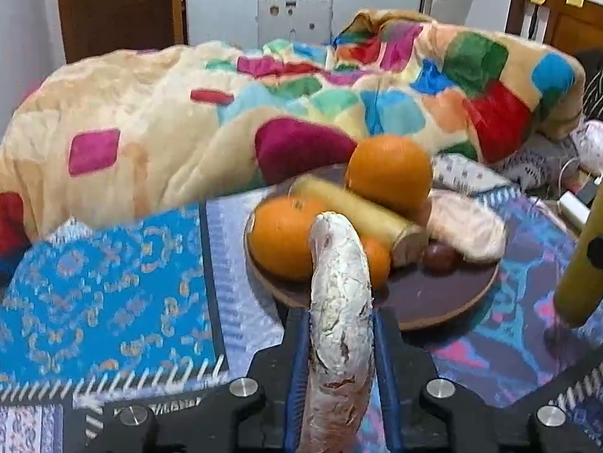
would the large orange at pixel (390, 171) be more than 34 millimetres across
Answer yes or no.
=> Yes.
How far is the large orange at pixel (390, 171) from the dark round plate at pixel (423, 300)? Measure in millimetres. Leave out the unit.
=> 94
